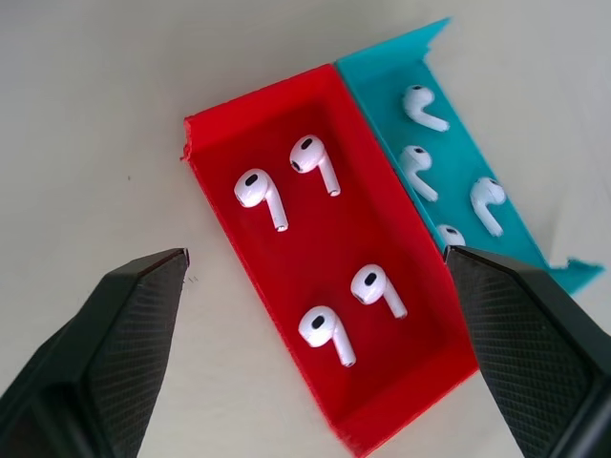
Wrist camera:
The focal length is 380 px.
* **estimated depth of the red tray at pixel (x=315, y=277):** 21.7 centimeters.
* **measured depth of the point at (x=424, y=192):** 23.8 centimeters.
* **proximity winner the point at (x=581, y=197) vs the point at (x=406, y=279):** The point at (x=406, y=279).
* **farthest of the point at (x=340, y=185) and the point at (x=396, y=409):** The point at (x=340, y=185).
